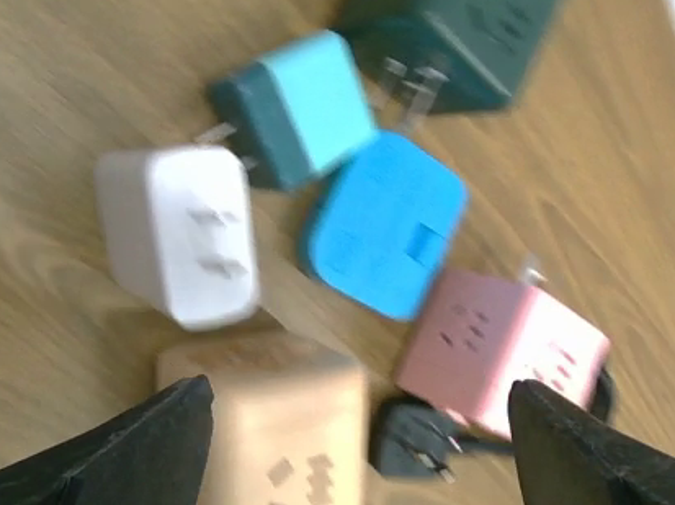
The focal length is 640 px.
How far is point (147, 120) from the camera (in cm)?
20.6
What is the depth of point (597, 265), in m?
0.368
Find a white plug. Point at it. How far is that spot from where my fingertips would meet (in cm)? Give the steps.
Where the fingertips would meet: pixel (360, 391), depth ≈ 14.9 cm
White plug: pixel (172, 205), depth ≈ 15.6 cm
Ahead = object depth - fingertip depth = 15.6 - 14.9 = 0.7 cm
Right of the fingertips ≈ -4.6 cm
Down from the fingertips ≈ -4.5 cm
Distance = √(ahead² + right² + down²) = √(0.7² + (-4.6)² + (-4.5)²) = 6.5 cm
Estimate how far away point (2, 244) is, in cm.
18.8
